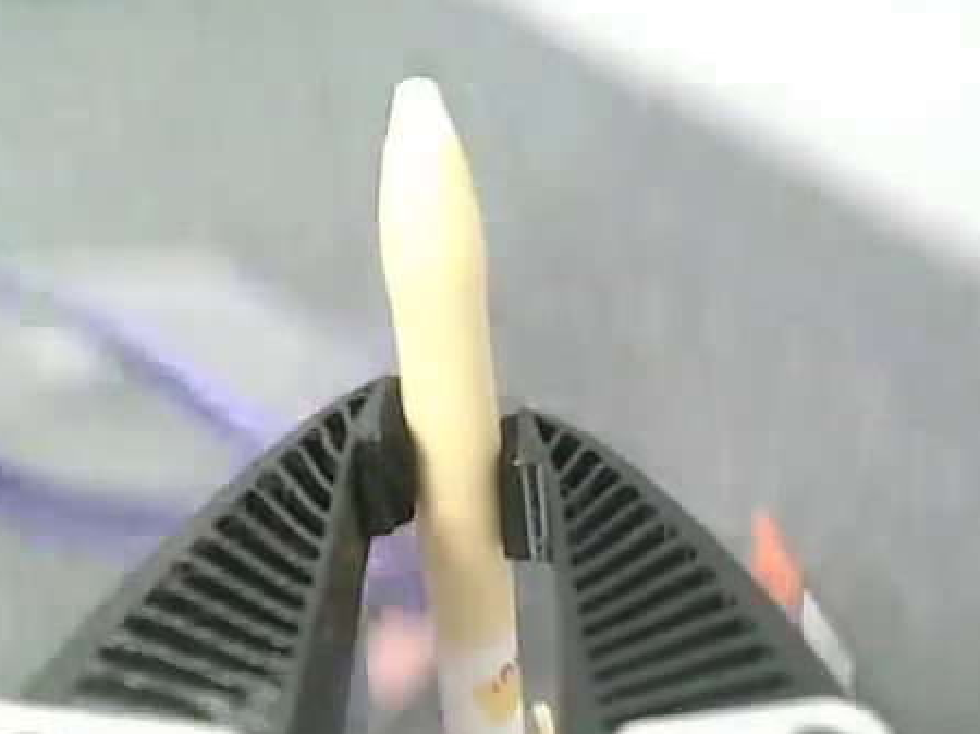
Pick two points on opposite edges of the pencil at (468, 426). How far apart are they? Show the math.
Actual size ~ 1.1 cm
Edges: (411, 434), (500, 423)
Size in the image = sqrt((500 - 411)**2 + (434 - 423)**2) = 90 px
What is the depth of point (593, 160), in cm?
49.0
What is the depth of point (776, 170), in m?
0.500
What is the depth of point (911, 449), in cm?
41.6
